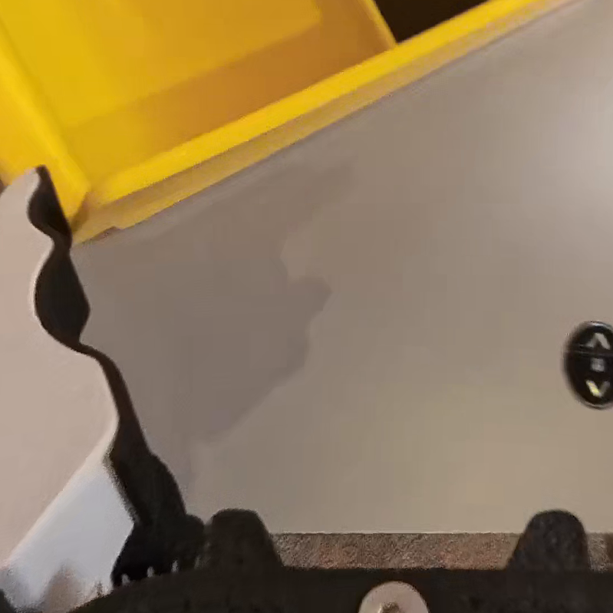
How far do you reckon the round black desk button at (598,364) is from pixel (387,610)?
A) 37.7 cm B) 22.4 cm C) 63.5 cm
B) 22.4 cm
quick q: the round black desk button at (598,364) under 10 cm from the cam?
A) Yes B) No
B) No
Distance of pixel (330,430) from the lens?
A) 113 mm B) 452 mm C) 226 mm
C) 226 mm
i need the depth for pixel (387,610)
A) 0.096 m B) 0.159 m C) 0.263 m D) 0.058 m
D) 0.058 m
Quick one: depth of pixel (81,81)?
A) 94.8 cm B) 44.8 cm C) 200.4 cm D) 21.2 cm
D) 21.2 cm
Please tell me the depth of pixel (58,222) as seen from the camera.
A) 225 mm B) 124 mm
B) 124 mm
